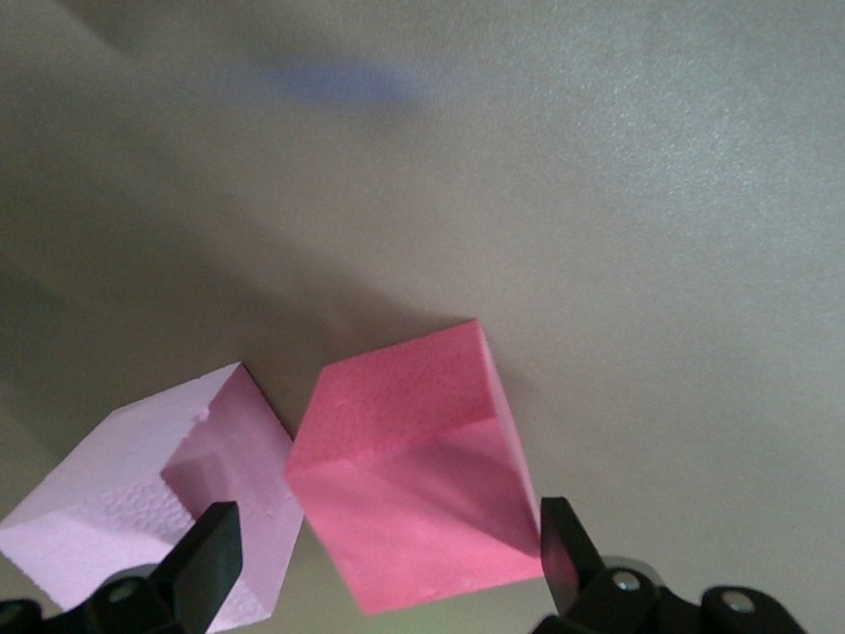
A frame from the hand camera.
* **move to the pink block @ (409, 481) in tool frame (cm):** right 0.6, up 1.9, back 2.4
